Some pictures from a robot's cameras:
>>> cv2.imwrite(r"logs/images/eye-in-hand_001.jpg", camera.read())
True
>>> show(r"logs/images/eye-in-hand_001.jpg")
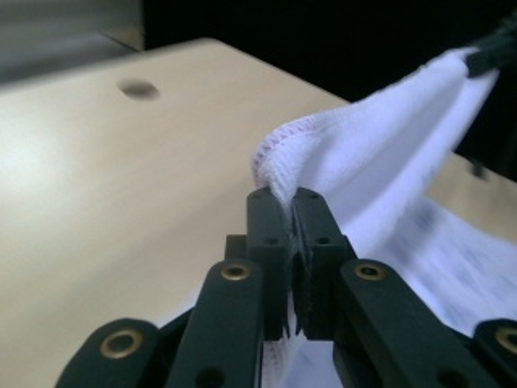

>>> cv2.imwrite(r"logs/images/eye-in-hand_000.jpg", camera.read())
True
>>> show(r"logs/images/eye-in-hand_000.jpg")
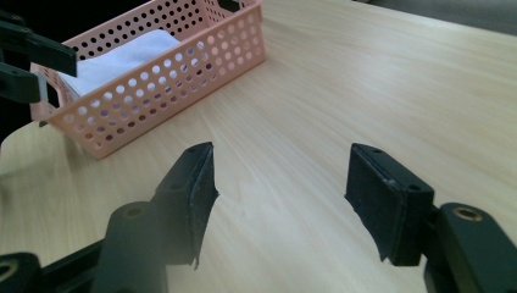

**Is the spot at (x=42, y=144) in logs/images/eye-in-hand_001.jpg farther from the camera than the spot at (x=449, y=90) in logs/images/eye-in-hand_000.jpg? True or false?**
True.

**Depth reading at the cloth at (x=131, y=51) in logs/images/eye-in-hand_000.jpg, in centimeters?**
~41.7 cm.

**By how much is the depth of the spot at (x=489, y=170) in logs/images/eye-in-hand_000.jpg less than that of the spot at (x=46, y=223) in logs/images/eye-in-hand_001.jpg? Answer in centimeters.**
7.5 cm.

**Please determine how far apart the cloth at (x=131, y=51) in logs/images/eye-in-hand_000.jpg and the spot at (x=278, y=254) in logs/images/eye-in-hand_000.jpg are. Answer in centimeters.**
~38.2 cm.

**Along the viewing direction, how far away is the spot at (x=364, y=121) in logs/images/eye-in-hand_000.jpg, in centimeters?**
~27.4 cm.

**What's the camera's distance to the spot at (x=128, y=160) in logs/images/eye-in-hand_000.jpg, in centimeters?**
~32.1 cm.

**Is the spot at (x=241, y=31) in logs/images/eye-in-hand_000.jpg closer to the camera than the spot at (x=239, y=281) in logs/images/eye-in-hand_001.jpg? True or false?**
False.

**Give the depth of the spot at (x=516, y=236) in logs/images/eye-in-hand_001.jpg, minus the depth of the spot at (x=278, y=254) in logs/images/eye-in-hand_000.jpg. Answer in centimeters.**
19.4 cm.

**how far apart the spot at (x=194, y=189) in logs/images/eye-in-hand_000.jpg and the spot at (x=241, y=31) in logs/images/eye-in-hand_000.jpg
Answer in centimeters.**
~31.5 cm.

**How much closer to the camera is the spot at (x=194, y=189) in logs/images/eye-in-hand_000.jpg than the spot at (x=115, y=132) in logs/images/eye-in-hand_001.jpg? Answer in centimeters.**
32.3 cm.

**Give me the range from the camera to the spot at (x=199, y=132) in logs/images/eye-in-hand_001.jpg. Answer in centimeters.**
~43.1 cm.

